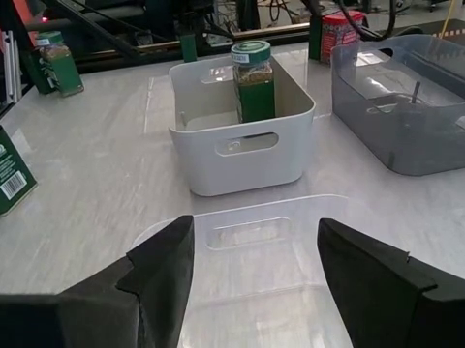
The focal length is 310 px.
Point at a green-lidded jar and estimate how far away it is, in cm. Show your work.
Location: (254, 75)
Endpoints: (234, 83), (274, 78)
Size in the image = √((274 - 234)² + (83 - 78)²) = 40 px
Physical size ≈ 4.6 cm
Distance from the camera = focal length · physical size / size in the image = 310 · 4.6 / 40 = 35.6 cm
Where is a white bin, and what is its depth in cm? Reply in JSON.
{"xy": [247, 156], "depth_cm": 29.8}
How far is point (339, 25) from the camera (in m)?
0.55
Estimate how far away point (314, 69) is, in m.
0.60
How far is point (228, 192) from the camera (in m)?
0.33
